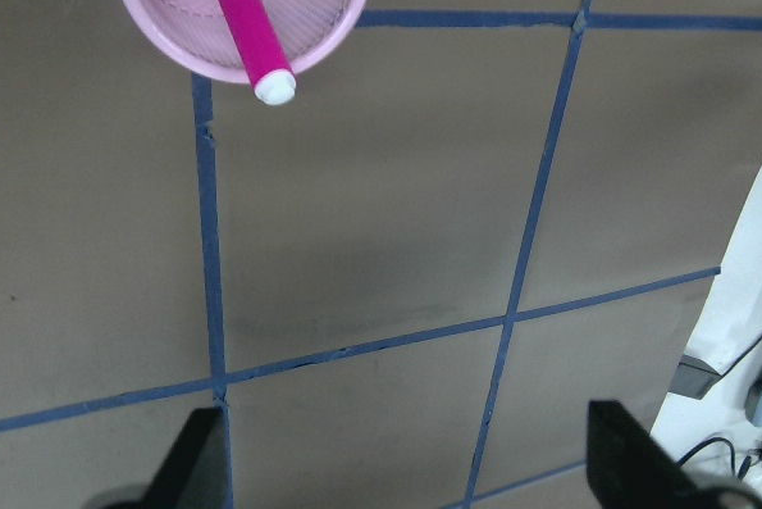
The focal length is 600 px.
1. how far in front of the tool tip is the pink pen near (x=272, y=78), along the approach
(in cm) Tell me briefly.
5.7 cm or so.
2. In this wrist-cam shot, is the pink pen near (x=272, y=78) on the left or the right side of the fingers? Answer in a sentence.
For the pink pen near (x=272, y=78), it's left.
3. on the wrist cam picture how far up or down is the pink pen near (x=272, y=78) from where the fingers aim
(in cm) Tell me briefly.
Target offset 9.4 cm up.
